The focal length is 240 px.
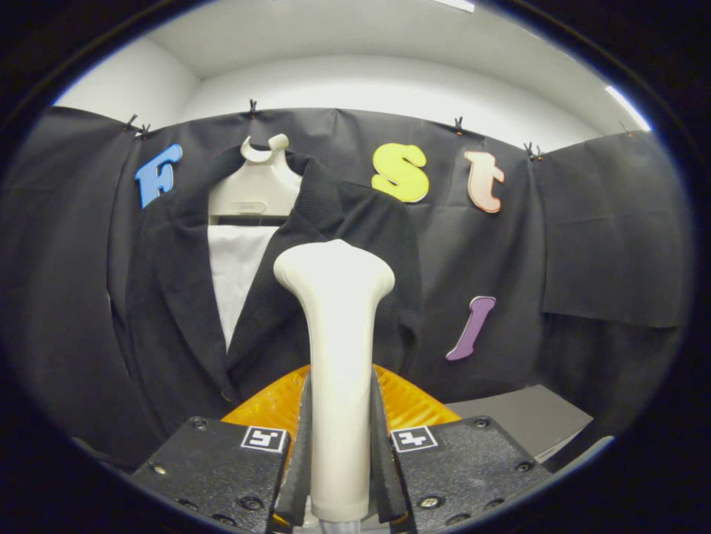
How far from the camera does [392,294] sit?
0.819ft

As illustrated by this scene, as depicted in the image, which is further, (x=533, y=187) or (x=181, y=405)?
(x=533, y=187)

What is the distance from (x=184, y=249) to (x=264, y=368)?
174mm

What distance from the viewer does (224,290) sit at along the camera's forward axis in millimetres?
227

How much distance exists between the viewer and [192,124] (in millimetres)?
605

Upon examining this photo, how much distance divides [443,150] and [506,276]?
0.582 metres

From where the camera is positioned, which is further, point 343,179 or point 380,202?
point 343,179

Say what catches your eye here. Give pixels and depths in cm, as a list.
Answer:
- hanging black jacket (175, 311): 20.0 cm

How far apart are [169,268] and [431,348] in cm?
79.3

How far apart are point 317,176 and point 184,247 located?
18.0 cm

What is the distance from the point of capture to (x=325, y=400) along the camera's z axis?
3.92 inches

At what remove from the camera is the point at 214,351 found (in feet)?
0.674

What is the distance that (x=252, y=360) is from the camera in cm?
21.9

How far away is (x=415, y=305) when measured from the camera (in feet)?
0.828

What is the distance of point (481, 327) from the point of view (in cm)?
77.0

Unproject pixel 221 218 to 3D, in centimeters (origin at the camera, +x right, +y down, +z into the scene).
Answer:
(-16.3, -6.9, 25.4)

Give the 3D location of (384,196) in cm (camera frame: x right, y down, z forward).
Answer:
(3.6, -9.8, 28.0)
